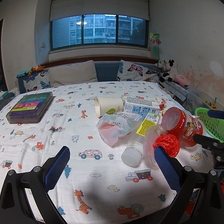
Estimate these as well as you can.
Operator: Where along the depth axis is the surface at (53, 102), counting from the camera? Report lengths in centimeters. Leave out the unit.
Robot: 45.9
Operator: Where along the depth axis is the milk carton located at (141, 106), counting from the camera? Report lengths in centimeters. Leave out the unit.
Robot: 30.5
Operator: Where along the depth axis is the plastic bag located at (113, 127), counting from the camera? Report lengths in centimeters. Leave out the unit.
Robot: 26.0
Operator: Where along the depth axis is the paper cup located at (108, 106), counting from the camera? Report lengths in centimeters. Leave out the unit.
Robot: 33.4
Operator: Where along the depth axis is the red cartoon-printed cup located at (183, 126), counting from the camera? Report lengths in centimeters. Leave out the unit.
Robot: 18.2
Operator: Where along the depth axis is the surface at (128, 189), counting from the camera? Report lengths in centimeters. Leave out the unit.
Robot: 16.4
